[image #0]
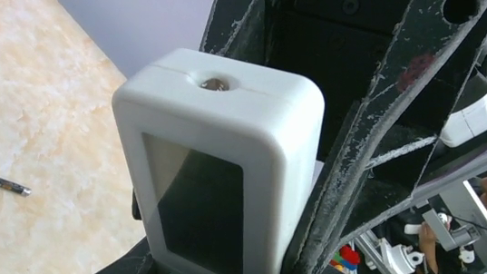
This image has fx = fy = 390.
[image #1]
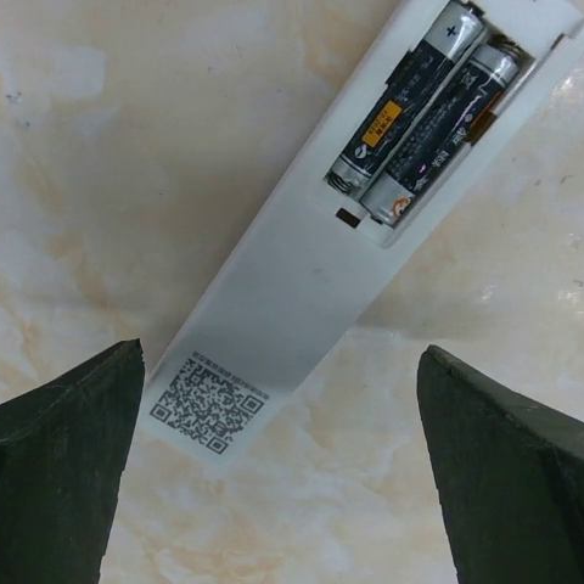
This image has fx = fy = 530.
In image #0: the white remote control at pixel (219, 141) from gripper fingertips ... 9 centimeters
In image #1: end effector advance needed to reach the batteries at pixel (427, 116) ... 2 centimeters
